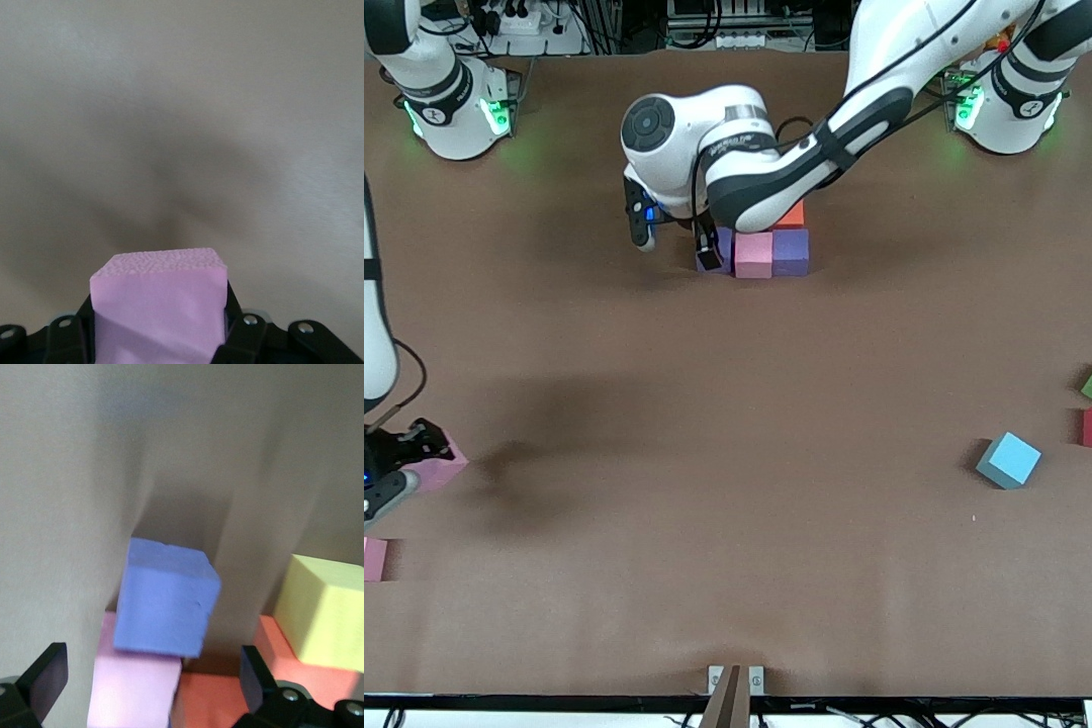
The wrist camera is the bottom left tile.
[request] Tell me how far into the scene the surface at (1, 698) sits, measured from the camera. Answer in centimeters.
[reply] 9.8 cm
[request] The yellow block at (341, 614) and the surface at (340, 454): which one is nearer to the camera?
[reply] the yellow block at (341, 614)
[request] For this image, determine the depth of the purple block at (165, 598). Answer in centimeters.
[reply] 17.0 cm
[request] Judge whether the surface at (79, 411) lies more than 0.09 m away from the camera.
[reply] yep
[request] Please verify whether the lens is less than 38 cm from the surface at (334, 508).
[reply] yep
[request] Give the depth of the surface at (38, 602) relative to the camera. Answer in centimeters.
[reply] 23.1 cm
